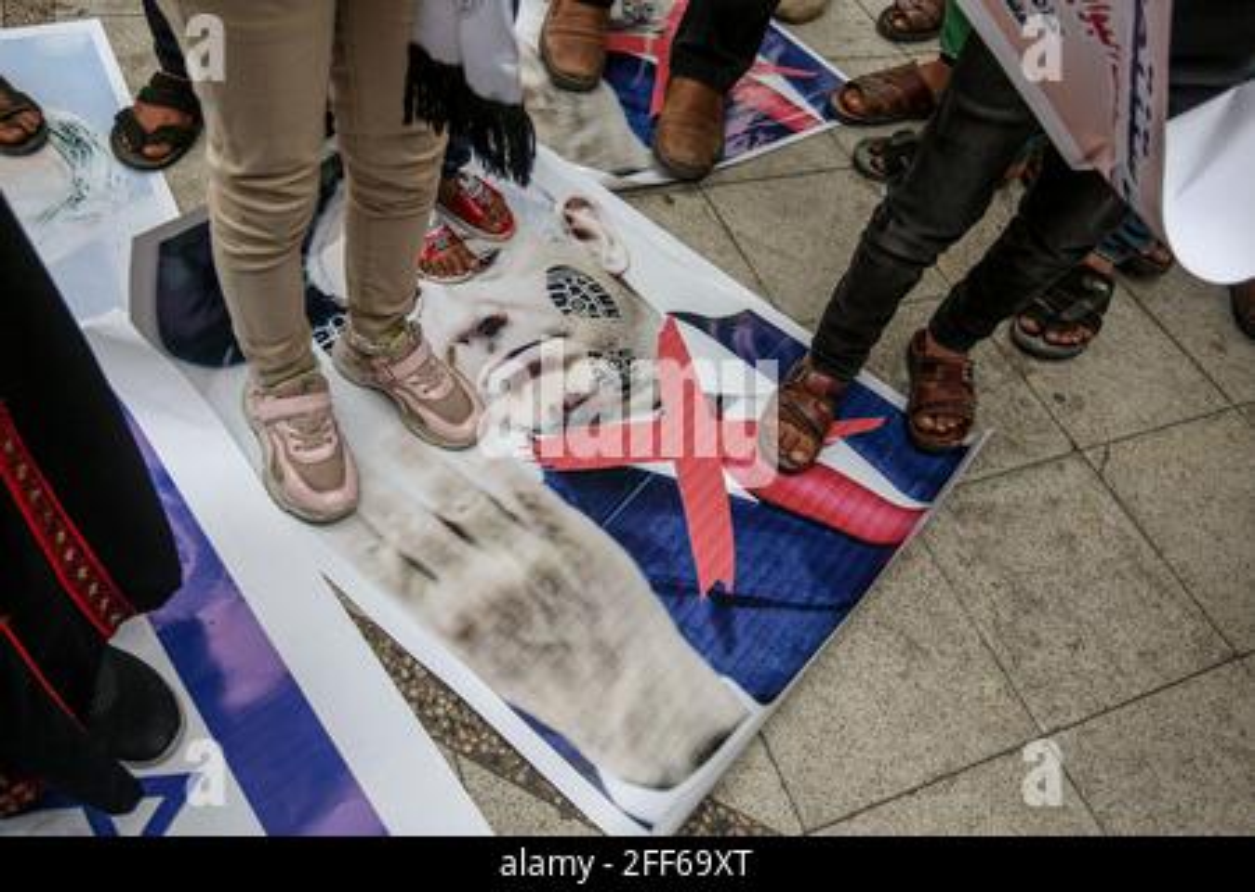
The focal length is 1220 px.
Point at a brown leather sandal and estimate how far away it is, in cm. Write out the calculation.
Position in the image: (938, 397)
Endpoints: (921, 330), (949, 447)
Apparent span = √((949 - 921)² + (447 - 330)²) = 120 px
Real span ≈ 19.8 cm
Depth = focal length × real span / apparent span = 1220 × 19.8 / 120 = 201.3 cm
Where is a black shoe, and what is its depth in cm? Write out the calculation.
Position in the image: (132, 709)
Endpoints: (110, 648), (151, 762)
Apparent span = √((151 - 110)² + (762 - 648)²) = 121 px
Real span ≈ 15.1 cm
Depth = focal length × real span / apparent span = 1220 × 15.1 / 121 = 152.2 cm
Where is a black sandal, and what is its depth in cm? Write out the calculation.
Position in the image: (163, 135)
Endpoints: (124, 163), (191, 85)
Apparent span = √((191 - 124)² + (163 - 85)²) = 103 px
Real span ≈ 17.3 cm
Depth = focal length × real span / apparent span = 1220 × 17.3 / 103 = 204.9 cm
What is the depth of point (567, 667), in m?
1.682
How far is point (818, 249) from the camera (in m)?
2.262
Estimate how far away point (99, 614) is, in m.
1.305
